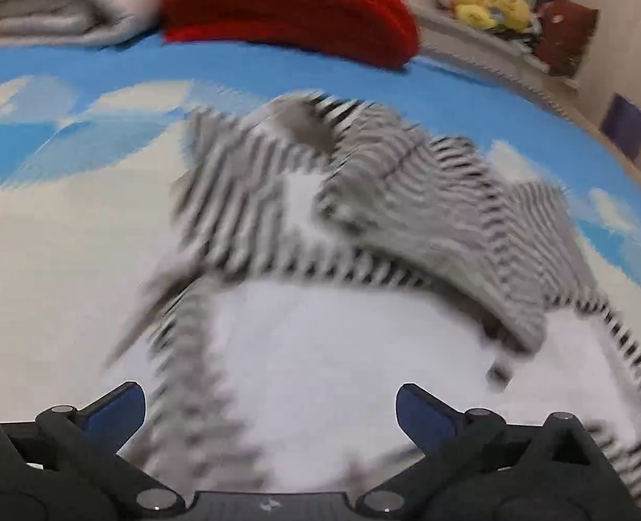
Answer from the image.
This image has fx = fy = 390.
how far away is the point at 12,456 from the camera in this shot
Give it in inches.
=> 2.1
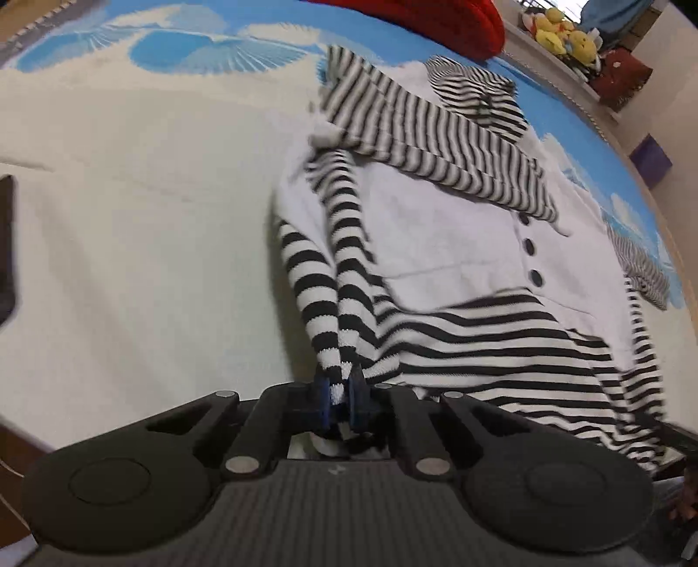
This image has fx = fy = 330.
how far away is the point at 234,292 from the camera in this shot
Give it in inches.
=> 8.3
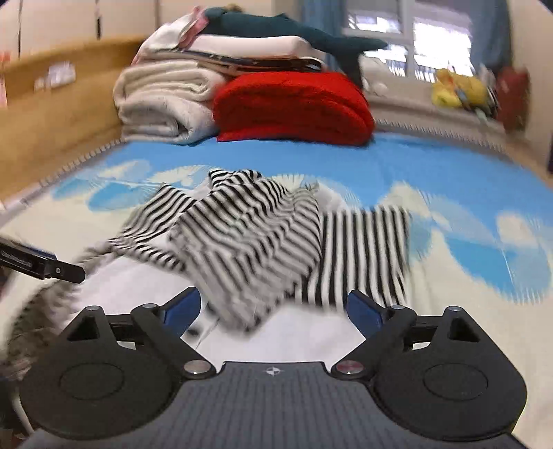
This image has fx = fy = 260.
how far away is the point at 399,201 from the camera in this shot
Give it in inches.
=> 19.1
